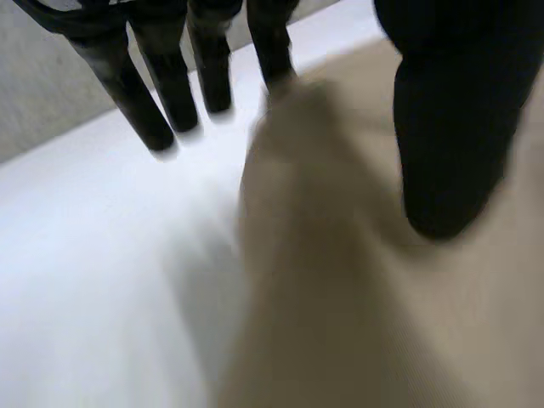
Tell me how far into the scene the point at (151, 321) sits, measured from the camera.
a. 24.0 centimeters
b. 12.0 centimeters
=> a.
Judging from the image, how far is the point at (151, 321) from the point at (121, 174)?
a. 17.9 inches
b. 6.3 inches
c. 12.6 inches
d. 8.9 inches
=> d.
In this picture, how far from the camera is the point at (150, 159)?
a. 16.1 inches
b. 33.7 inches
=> a.
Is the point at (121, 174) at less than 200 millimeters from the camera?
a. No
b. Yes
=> a.
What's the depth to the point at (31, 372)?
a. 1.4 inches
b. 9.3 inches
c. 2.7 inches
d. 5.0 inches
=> b.
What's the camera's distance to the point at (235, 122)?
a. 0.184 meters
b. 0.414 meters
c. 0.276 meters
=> b.
